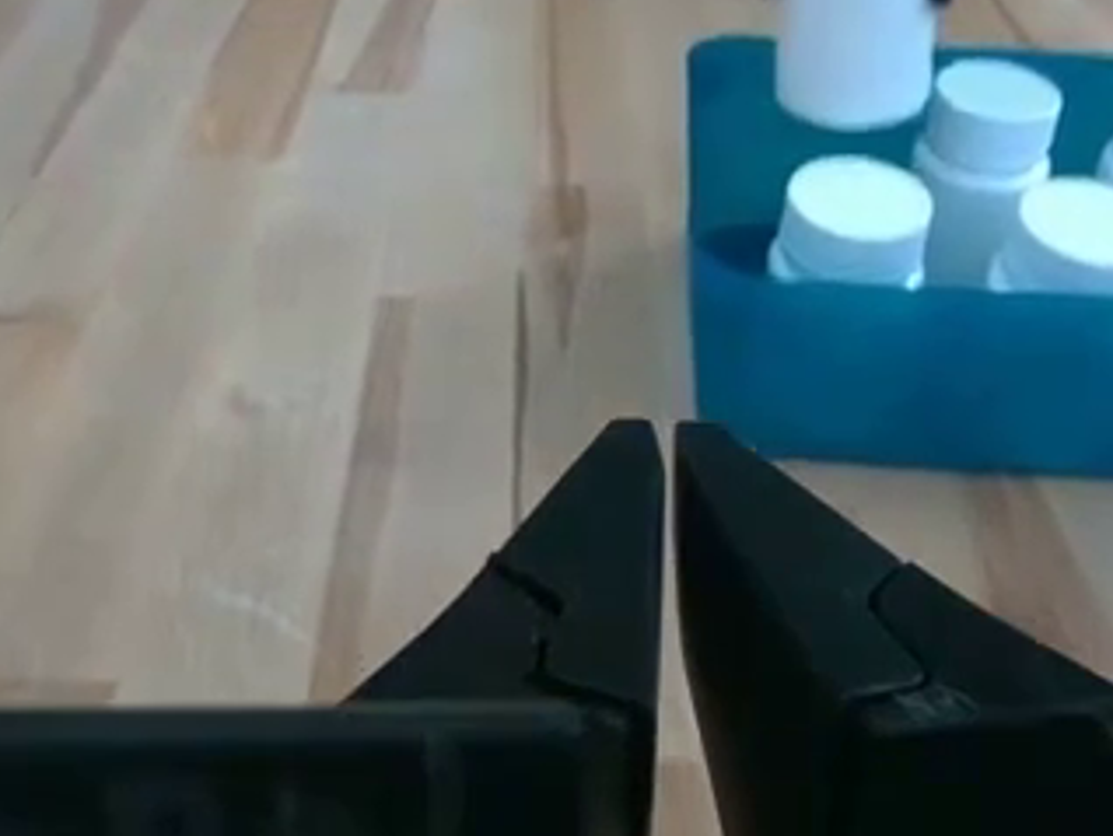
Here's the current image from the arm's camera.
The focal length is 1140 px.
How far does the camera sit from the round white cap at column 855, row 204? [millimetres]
284mm

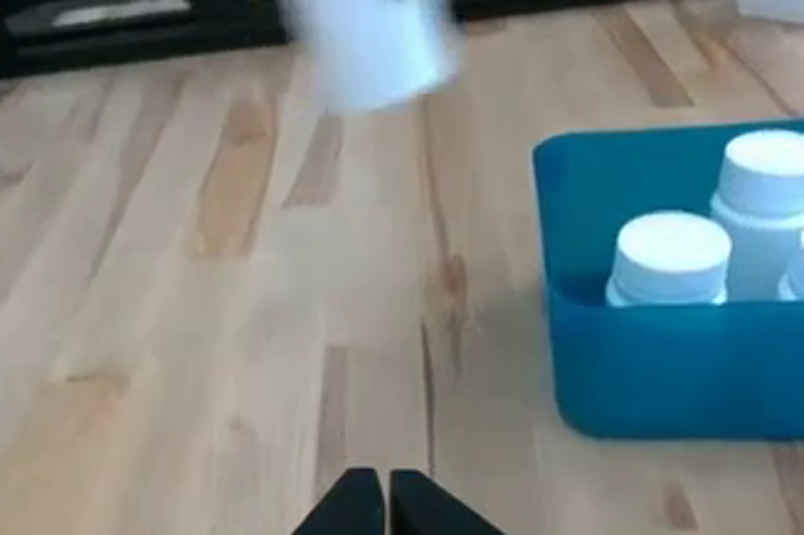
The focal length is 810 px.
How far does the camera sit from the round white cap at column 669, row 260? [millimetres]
263mm

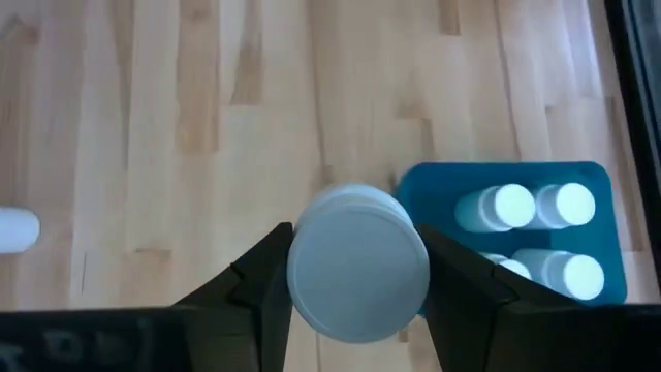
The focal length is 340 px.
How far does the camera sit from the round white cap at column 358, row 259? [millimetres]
82mm

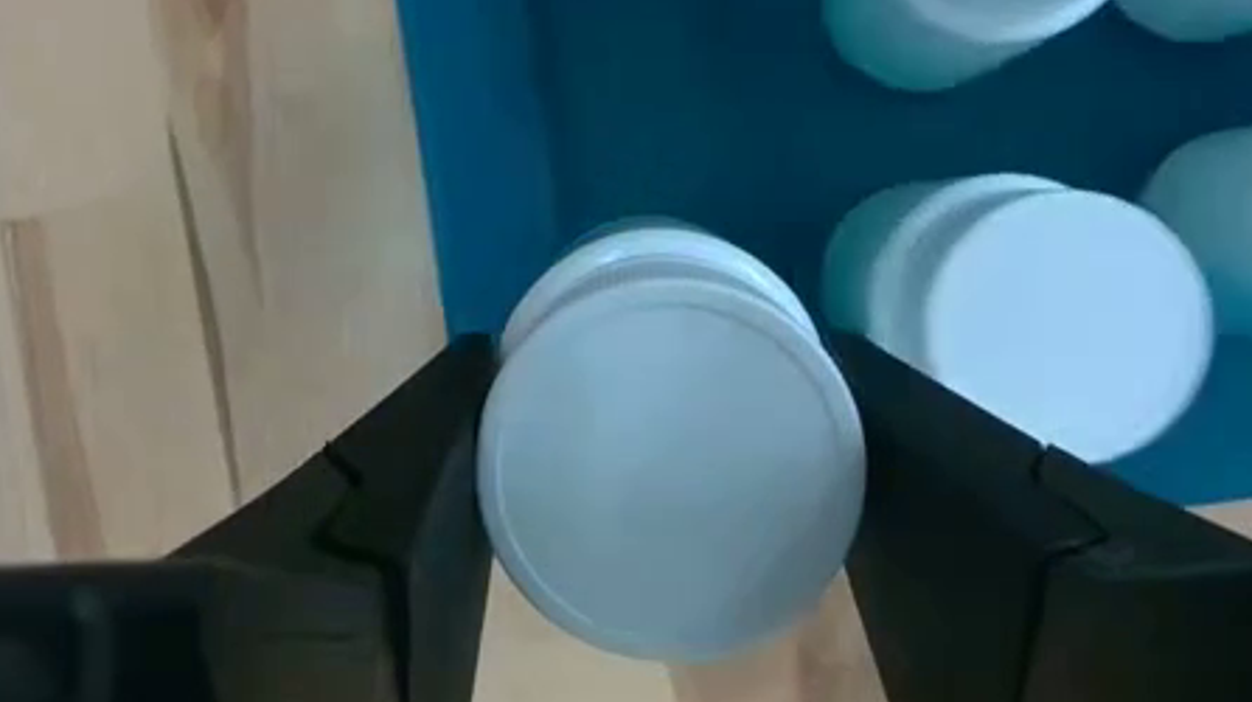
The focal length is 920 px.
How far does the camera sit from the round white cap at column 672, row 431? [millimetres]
83mm

